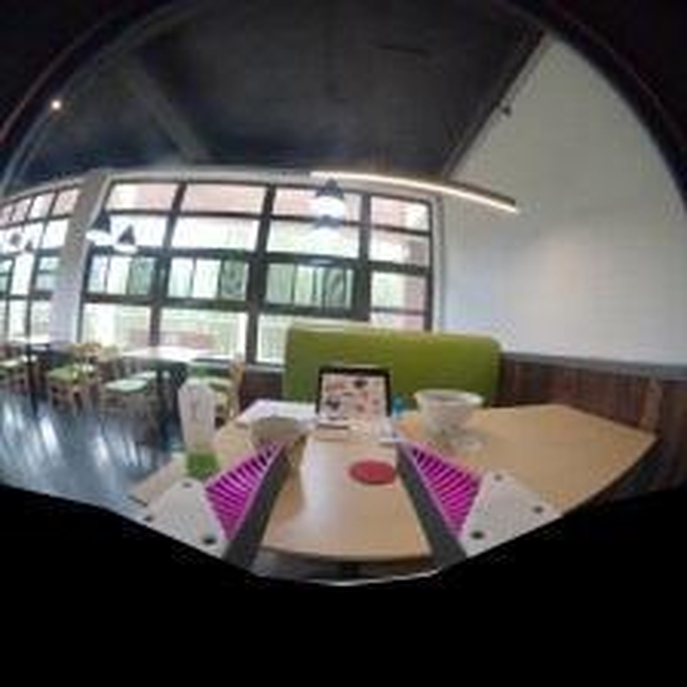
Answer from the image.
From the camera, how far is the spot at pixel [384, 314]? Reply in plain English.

The spot at pixel [384, 314] lies at roughly 3.78 metres from the camera.

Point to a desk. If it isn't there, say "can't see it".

[538, 455]

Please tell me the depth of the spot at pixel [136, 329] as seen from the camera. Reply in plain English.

The spot at pixel [136, 329] has a depth from the camera of 3.18 metres.

